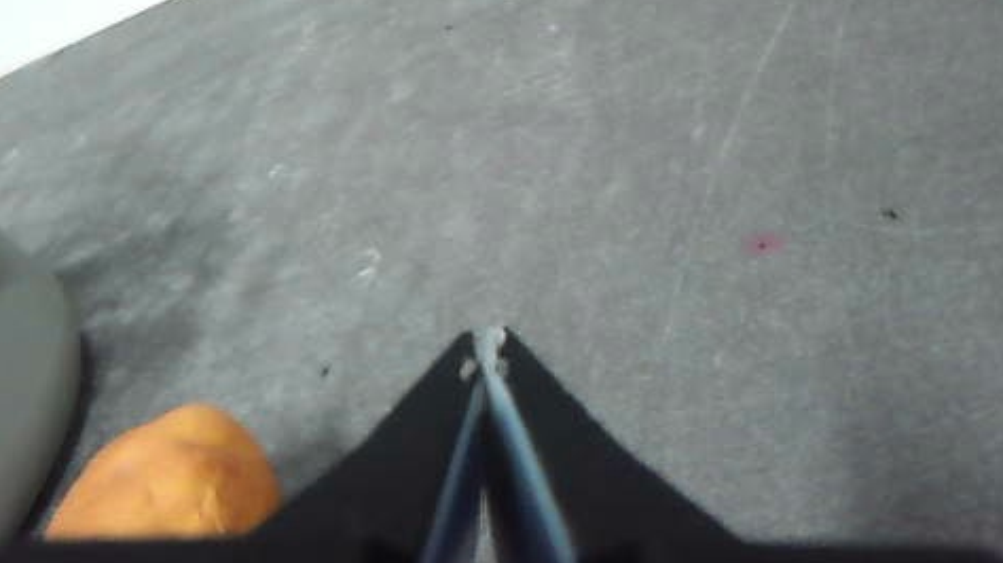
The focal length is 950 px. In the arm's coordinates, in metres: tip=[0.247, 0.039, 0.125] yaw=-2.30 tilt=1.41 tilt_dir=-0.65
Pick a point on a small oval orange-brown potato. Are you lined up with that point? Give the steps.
Small oval orange-brown potato: pixel (170, 481)
Spot straight below the gripper: below the image
Error right in the image ≈ -0.105 m
Error up in the image ≈ 0.054 m
Image right, in the arm's axes = (cos(yaw), sin(yaw)) = (cos(-2.30), sin(-2.30)) = (-0.666, -0.746)
Image up, in the arm's axes = (-sin(yaw), cos(yaw)) = (0.746, -0.666)
Move = error right × image right + error up × image up = -0.105 × (-0.666, -0.746) + 0.054 × (0.746, -0.666) = (0.110, 0.042) m
Goal = tip + move = (0.247, 0.039) + (0.110, 0.042) = (0.357, 0.081) m
Distance to move = √(0.110² + 0.042²) = 0.118 m
Lined up (within 0.02 m)? 0.118 ≥ 0.02, so no
